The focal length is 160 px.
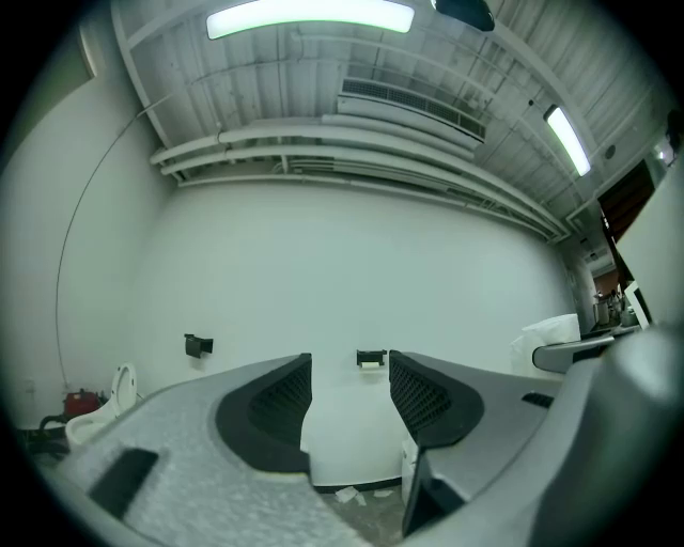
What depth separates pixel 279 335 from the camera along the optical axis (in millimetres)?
950

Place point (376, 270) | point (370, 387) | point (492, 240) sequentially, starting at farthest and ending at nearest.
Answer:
1. point (492, 240)
2. point (376, 270)
3. point (370, 387)

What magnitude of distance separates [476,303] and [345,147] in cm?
173.9

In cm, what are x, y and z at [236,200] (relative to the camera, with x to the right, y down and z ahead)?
(-101.6, -68.7, 127.6)

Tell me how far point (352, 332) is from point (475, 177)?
1.91 m

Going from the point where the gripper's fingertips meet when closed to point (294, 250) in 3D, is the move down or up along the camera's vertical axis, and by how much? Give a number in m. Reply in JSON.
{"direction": "up", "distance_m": 0.223}

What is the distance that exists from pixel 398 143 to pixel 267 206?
3.927ft

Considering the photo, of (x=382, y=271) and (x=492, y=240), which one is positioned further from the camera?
(x=492, y=240)

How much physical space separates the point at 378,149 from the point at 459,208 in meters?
1.18

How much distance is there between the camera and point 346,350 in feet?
3.19

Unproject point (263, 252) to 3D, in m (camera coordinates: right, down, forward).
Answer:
(-0.612, -0.155, 1.134)

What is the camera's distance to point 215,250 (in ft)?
3.57

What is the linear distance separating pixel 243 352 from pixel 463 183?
2319mm

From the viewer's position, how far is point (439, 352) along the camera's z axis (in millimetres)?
1021

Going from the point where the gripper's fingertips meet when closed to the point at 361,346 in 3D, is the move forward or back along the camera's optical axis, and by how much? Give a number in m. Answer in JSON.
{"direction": "forward", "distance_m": 0.879}

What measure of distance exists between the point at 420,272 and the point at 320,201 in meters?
1.05

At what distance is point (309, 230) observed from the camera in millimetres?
1241

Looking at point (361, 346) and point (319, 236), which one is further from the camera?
point (319, 236)

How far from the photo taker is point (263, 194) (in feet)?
4.34

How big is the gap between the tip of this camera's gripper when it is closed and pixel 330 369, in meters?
0.98

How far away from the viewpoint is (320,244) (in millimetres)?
1210

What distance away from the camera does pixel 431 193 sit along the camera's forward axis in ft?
4.93

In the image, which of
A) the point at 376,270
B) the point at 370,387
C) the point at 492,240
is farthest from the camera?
the point at 492,240

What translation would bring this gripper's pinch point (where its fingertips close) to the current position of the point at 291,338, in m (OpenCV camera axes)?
(-0.348, 0.361, 0.847)

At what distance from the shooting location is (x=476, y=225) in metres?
1.54

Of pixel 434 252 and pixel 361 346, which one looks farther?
pixel 434 252

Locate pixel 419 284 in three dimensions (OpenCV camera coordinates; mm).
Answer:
(580, 90, 1186)
